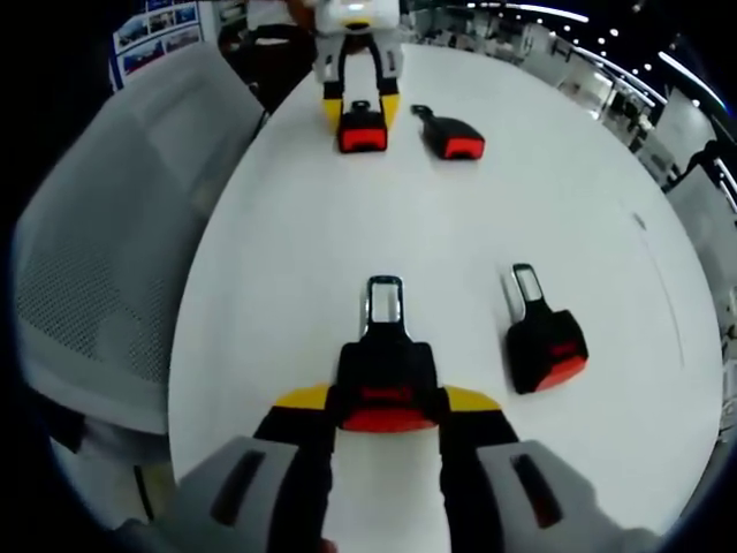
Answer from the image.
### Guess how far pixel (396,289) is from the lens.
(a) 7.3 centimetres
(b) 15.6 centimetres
b

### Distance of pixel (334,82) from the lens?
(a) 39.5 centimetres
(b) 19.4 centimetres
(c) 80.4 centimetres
b

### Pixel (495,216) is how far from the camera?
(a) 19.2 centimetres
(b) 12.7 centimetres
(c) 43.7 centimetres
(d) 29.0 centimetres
a

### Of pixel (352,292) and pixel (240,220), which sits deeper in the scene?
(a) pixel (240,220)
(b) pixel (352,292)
a

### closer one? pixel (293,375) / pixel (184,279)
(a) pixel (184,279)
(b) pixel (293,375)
b

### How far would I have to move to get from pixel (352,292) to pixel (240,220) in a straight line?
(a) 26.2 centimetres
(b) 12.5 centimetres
b

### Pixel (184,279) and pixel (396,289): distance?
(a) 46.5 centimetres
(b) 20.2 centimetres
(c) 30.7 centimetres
b

